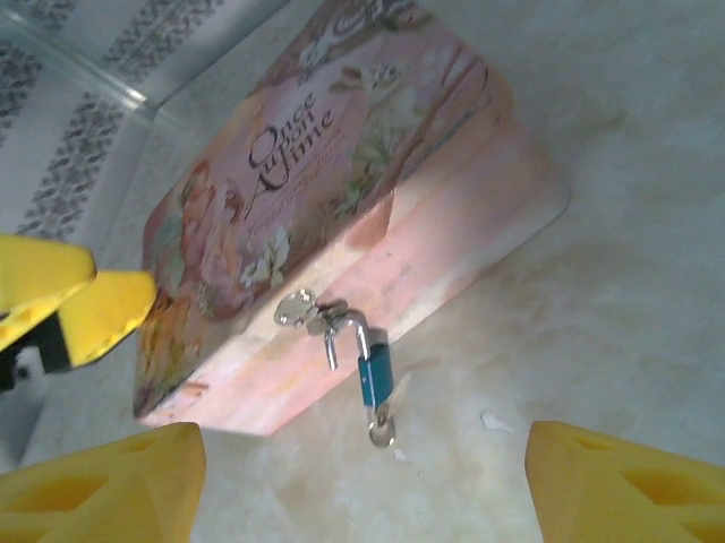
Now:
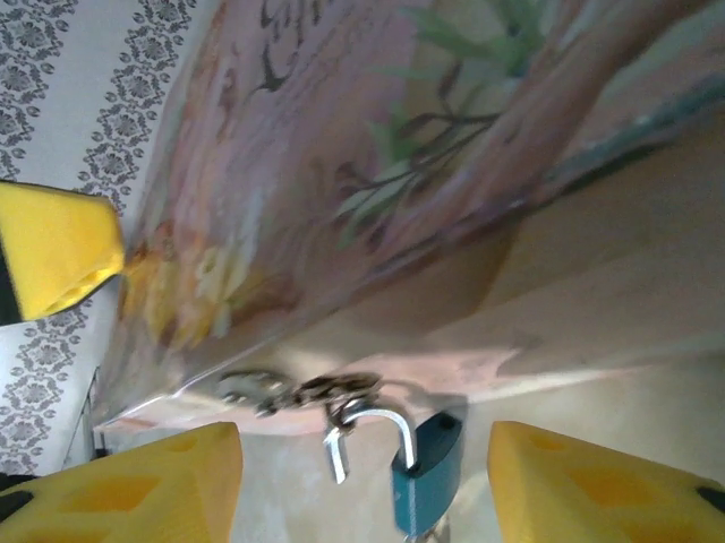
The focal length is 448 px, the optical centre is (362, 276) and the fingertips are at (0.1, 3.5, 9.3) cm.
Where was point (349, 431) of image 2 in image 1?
[336, 333]
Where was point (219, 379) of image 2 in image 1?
[278, 305]
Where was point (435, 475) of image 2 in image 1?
[383, 361]
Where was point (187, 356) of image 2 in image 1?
[252, 308]
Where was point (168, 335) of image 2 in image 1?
[226, 314]
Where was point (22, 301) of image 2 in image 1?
[70, 350]
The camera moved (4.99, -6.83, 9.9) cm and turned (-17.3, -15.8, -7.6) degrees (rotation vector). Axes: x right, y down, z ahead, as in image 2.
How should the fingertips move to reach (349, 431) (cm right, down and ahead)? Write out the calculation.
In image 1: (336, 333)
Lens distortion: small
Without the rotation = (336, 333) rotated by (17.3, 15.8, 7.6) degrees = (464, 200)
Shift in y = 200 − 431 = -231 px
Pixels from centre = 200 − 276 = -76 px
Depth = (focal length × move down − pixels from centre × move ahead) / shift = (448 × (-6.83) − (-76) × 9.9) / (-231) = (-3059.84 − (-752.4)) / (-231) = -2307.44 / (-231) = 10.0 cm
Right of the camera = (x − centre x) × depth / focal length = (349 − 362) × 10.0 / 448 = -0.3 cm
Down from the camera = (y − centre y) × depth / focal length = (431 − 276) × 10.0 / 448 = 3.5 cm
From the fingertips = (right, down, depth) − fingertips = (-0.3, 3.5, 10.0) − (0.1, 3.5, 9.3) = (-0.4, 0.0, 0.7) cm
Between the fingers? maybe
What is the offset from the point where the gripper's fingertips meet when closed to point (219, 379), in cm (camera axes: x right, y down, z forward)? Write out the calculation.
In image 1: (278, 305)
Lens distortion: small
Without the rotation = (278, 305) rotated by (17.3, 15.8, 7.6) degrees = (409, 164)
Shift in y = 164 − 379 = -215 px
Pixels from centre = 164 − 276 = -112 px
Depth = (focal length × move down − pixels from centre × move ahead) / shift = (448 × (-6.83) − (-112) × 9.9) / (-215) = (-3059.84 − (-1108.8)) / (-215) = -1951.04 / (-215) = 9.1 cm
Right of the camera = (x − centre x) × depth / focal length = (219 − 362) × 9.1 / 448 = -2.9 cm
Down from the camera = (y − centre y) × depth / focal length = (379 − 276) × 9.1 / 448 = 2.1 cm
From the fingertips = (right, down, depth) − fingertips = (-2.9, 2.1, 9.1) − (0.1, 3.5, 9.3) = (-3.0, -1.4, -0.2) cm
Between the fingers? maybe
